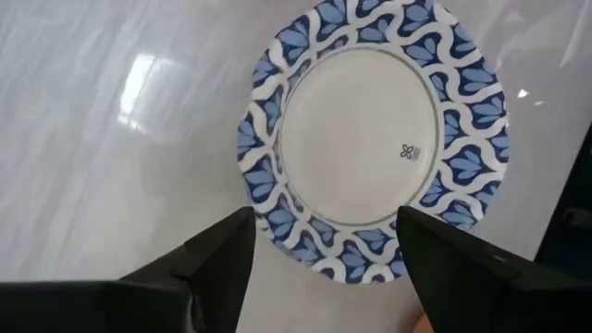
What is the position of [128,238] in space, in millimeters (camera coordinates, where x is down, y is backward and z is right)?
(45, -193, -111)

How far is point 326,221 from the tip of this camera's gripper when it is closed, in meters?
0.116

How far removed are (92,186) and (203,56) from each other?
10.6cm

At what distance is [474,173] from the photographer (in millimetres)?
216

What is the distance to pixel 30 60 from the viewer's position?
0.542 feet

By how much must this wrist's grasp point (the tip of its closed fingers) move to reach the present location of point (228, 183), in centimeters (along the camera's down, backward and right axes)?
(-0.9, -10.1, -5.9)

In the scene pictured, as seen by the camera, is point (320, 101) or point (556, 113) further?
point (556, 113)

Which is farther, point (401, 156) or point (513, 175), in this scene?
point (513, 175)

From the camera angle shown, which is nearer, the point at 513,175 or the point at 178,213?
the point at 178,213

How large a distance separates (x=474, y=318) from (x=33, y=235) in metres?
0.225

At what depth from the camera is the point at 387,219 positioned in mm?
234

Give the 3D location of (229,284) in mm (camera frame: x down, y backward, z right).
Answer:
(31, -80, -18)

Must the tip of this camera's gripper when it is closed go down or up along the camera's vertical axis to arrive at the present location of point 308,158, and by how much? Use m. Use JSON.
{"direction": "up", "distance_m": 0.027}

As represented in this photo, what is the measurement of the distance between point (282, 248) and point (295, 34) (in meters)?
0.124

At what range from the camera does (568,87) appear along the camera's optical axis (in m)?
0.310

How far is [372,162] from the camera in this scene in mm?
232

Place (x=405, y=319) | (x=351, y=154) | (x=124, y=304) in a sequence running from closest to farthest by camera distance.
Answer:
(x=124, y=304) → (x=351, y=154) → (x=405, y=319)

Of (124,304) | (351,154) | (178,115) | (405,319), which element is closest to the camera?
(124,304)

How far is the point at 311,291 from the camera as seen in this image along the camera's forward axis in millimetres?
244

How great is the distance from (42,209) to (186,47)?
0.130 meters

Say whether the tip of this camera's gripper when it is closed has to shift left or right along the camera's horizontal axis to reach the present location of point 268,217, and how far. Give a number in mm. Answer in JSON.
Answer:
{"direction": "left", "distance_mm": 28}

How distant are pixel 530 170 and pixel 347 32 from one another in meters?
0.260

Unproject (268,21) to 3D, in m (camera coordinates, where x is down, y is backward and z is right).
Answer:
(-0.101, -0.204, -0.021)

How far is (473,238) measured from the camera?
0.079 metres

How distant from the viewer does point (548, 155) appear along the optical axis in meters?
0.315

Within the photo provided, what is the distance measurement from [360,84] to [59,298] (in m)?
0.209

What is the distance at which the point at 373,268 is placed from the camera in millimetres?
201
